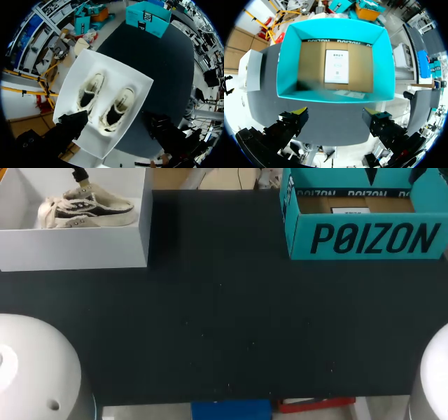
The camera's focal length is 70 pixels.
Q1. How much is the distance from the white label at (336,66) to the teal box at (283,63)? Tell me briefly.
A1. About 23.6 centimetres, straight-line.

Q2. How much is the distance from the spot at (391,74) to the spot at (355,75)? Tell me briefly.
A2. About 17.5 centimetres, straight-line.

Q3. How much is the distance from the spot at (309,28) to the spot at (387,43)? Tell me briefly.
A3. About 32.9 centimetres, straight-line.

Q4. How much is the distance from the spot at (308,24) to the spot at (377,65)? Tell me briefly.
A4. About 35.6 centimetres, straight-line.

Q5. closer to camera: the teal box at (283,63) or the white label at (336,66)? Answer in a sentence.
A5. The teal box is in front.

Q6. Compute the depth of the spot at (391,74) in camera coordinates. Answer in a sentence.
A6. The spot at (391,74) sits about 21.2 centimetres away.

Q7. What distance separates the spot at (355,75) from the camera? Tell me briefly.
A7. Maybe 34.7 centimetres.

